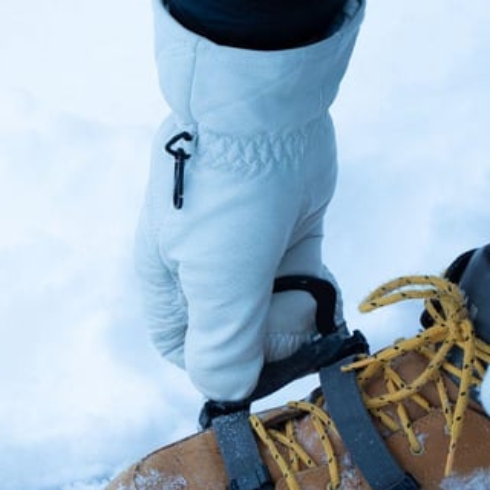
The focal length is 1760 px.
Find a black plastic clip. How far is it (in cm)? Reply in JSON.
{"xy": [179, 163], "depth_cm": 86.6}
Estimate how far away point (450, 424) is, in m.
0.873
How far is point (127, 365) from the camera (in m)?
1.072
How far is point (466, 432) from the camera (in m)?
0.873
